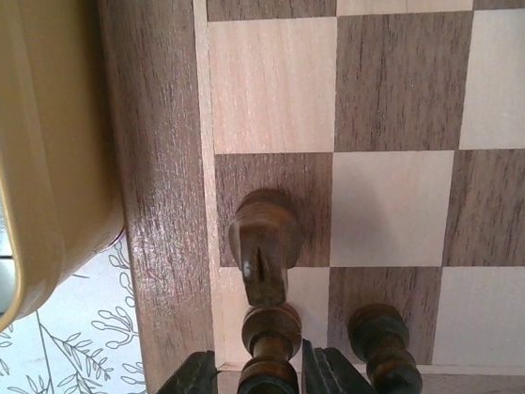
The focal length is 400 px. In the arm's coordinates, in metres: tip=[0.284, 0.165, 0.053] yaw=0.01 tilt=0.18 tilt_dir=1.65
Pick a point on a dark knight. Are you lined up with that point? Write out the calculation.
Dark knight: at (264, 240)
Going straight down, the gripper lands at: (267, 372)
Error right in the picture ≈ -0.001 m
Error up in the picture ≈ 0.037 m
Picture right, in the arm's axes = (cos(yaw), sin(yaw)) = (cos(0.01), sin(0.01)) = (1.000, 0.010)
Picture up, in the arm's axes = (-sin(yaw), cos(yaw)) = (-0.010, 1.000)
Move = error right * picture right + error up * picture up = -0.001 * (1.000, 0.010) + 0.037 * (-0.010, 1.000) = (-0.001, 0.037) m
Target = tip + move = (0.284, 0.165) + (-0.001, 0.037) = (0.283, 0.202) m
Distance to move = sqrt((-0.001)^2 + 0.037^2) = 0.037 m
Lined up (within 0.02 m)? 0.037 >= 0.02, so no
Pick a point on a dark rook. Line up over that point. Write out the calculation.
Dark rook: at (268, 363)
Going straight down, the gripper lands at: (267, 372)
Error right in the picture ≈ 0.000 m
Error up in the picture ≈ 0.007 m
Picture right, in the arm's axes = (cos(yaw), sin(yaw)) = (cos(0.01), sin(0.01)) = (1.000, 0.010)
Picture up, in the arm's axes = (-sin(yaw), cos(yaw)) = (-0.010, 1.000)
Move = error right * picture right + error up * picture up = 0.000 * (1.000, 0.010) + 0.007 * (-0.010, 1.000) = (0.000, 0.007) m
Target = tip + move = (0.284, 0.165) + (0.000, 0.007) = (0.284, 0.172) m
Distance to move = sqrt(0.000^2 + 0.007^2) = 0.007 m
Already lined up (within 0.02 m)? 0.007 < 0.02, so yes
